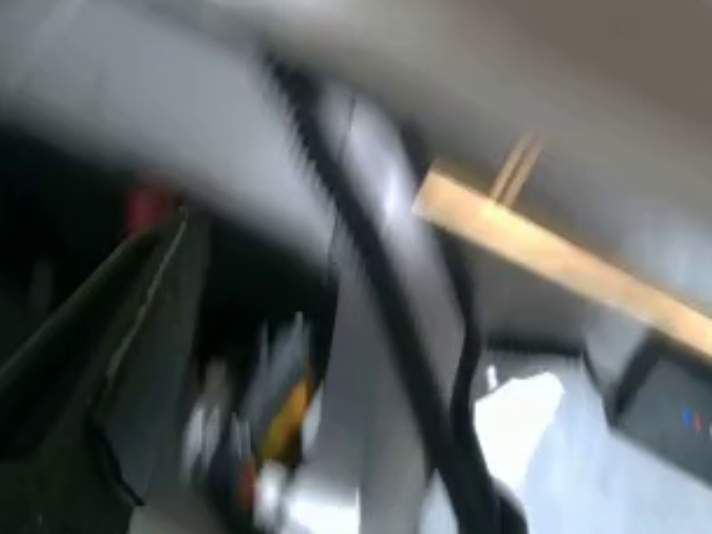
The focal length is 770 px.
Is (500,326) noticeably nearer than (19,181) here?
No

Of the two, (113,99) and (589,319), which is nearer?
(113,99)

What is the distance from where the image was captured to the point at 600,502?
75.9 centimetres

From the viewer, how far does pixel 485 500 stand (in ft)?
1.665

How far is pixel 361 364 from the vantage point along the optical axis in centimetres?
48.1

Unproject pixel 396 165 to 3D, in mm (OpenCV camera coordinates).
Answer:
(25, -60, 451)

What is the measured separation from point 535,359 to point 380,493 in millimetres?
268

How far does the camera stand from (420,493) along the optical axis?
52.9 centimetres

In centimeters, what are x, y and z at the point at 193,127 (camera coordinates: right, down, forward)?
(-9.8, -8.5, 47.5)

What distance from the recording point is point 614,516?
0.760 metres

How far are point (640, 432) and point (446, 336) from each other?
317 millimetres

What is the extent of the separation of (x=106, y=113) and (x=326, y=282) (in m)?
0.171

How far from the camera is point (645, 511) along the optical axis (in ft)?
2.457

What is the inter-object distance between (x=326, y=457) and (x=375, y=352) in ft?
0.273

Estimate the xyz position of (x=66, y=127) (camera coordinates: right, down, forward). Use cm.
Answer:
(-18.0, -8.8, 49.8)

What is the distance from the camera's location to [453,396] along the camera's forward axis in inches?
19.50

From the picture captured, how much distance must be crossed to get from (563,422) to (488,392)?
0.080 m

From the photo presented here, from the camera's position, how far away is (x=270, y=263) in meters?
0.493

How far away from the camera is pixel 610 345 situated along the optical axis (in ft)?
2.278

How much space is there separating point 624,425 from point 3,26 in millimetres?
589
